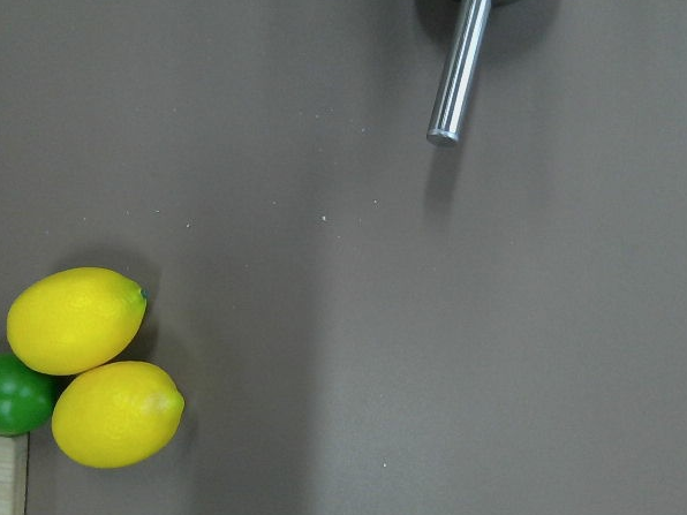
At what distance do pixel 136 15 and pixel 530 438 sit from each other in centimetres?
40.5

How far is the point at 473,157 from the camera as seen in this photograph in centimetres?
36.1

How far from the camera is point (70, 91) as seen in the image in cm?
38.9

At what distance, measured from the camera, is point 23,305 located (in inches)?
13.11

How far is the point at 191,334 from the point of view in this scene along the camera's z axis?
1.249 ft

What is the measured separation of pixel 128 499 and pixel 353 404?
0.592 ft

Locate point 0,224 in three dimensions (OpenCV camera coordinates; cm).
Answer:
(-25.4, -2.5, 39.5)

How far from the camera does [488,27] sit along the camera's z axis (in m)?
0.359

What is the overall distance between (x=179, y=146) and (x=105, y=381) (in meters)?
0.167

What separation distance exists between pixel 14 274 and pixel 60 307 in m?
0.097

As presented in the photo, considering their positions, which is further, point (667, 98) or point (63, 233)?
point (63, 233)

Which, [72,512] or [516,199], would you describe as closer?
[516,199]

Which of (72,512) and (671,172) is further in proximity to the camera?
(72,512)

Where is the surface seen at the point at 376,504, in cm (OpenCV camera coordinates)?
(2.3, 17.2, 36.9)

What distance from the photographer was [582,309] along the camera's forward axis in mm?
355

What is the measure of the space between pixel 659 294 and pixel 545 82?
159mm

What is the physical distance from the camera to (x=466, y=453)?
36.3cm

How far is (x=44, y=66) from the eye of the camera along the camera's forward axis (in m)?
0.391

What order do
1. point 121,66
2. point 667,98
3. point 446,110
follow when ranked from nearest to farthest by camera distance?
point 446,110, point 667,98, point 121,66

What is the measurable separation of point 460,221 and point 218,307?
0.179 meters

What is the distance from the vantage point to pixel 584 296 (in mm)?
354

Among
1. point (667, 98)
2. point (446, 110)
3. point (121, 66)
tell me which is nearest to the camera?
point (446, 110)

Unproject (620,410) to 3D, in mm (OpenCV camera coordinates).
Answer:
(184, 102, 353)
